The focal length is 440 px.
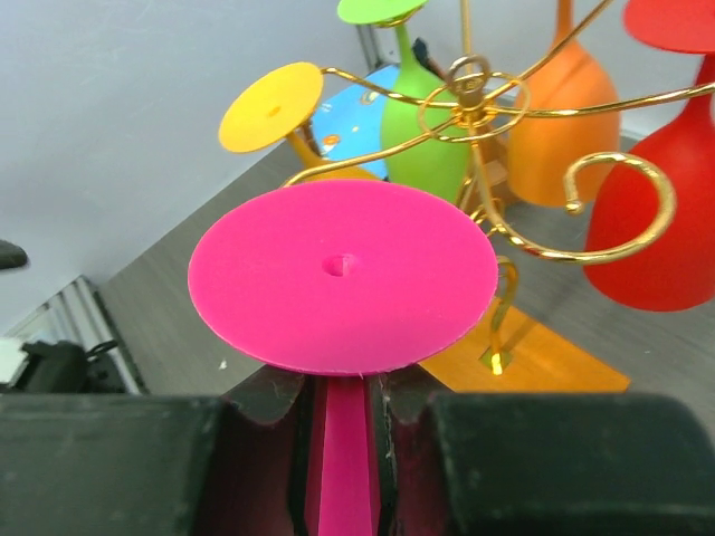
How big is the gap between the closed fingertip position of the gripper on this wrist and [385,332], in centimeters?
6.0

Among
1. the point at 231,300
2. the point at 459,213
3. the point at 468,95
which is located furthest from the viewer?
the point at 468,95

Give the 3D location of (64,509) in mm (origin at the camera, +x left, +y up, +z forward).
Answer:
(19, -16, 29)

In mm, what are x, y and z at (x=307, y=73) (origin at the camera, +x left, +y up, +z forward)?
(27, 123, 268)

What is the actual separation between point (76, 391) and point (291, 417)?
0.54 meters

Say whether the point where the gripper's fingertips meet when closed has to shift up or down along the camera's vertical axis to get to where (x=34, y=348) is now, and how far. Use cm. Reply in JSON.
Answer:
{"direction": "down", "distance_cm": 6.5}

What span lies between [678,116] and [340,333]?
230 millimetres

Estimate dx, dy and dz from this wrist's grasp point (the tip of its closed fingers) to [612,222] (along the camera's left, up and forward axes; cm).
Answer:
(-15.5, 4.7, 10.5)

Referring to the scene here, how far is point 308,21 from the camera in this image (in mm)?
809

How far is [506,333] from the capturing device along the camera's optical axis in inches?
18.25

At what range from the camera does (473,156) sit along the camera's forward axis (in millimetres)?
224

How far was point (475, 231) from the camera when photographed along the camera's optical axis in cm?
11.4

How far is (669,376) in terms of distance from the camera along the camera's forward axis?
411 mm

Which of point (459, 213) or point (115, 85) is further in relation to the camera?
point (115, 85)

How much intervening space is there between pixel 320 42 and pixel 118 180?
1.485 feet

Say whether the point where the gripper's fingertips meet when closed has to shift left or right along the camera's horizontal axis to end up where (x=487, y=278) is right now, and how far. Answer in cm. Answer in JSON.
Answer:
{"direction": "right", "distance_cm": 3.3}

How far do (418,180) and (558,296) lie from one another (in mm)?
245

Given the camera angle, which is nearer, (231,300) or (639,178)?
(231,300)

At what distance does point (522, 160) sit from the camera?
33.6 cm

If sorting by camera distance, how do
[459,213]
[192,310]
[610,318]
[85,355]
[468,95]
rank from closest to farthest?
[459,213] < [468,95] < [610,318] < [85,355] < [192,310]

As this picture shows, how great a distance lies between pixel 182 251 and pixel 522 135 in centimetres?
59.3

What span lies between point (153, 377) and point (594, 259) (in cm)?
60.0

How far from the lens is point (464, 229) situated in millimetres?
115

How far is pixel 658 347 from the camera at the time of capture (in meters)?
0.43

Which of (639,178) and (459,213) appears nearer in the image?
(459,213)

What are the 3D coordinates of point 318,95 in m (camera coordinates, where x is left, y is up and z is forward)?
(0.019, 0.101, 0.250)

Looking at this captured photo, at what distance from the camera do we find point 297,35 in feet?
2.65
